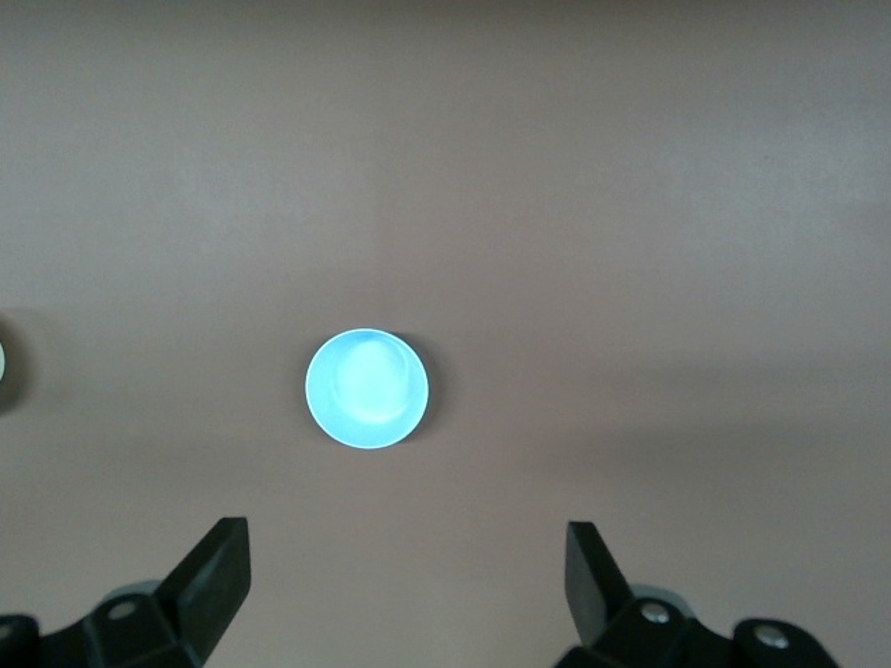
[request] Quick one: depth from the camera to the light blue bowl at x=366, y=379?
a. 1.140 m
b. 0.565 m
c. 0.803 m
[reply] b
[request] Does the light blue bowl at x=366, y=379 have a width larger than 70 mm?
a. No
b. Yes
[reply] b
